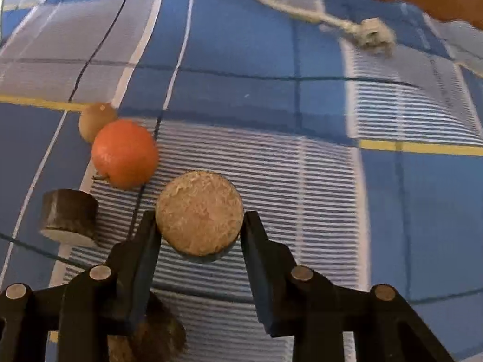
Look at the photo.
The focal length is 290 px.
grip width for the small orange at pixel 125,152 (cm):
3.6
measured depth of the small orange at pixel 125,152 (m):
0.142
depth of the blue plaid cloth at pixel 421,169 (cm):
15.1
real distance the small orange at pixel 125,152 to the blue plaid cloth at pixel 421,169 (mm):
190
